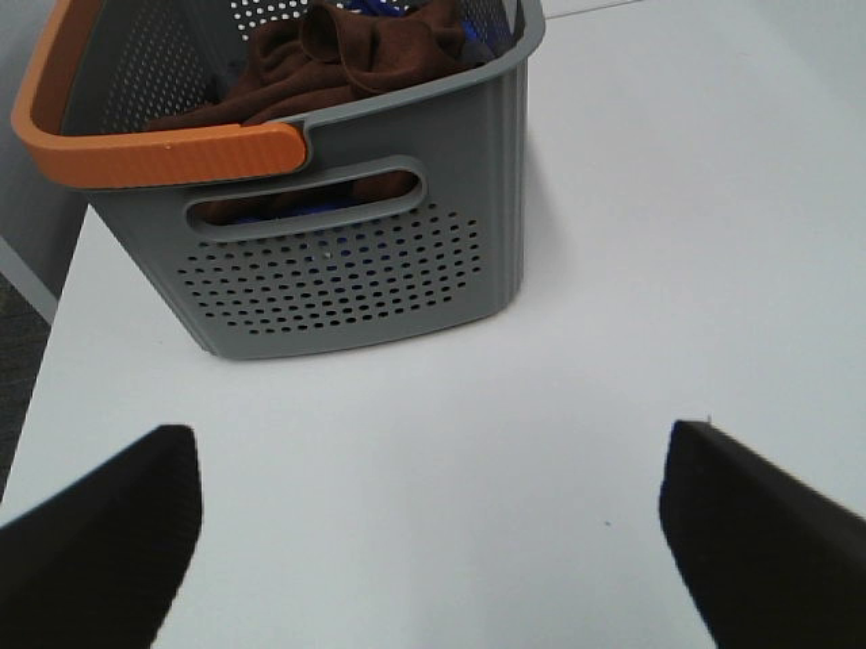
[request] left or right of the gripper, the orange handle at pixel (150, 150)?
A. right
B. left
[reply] B. left
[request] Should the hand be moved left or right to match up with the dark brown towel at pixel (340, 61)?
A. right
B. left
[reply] B. left
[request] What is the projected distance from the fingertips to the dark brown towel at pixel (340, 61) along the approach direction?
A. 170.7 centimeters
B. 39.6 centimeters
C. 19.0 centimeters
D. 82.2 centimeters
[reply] B. 39.6 centimeters
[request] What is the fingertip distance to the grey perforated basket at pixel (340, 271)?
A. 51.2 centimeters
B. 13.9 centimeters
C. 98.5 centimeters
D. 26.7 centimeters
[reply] D. 26.7 centimeters
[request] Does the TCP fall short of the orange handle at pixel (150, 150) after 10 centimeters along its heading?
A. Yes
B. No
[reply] A. Yes
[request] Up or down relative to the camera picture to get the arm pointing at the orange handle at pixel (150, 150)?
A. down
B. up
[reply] B. up
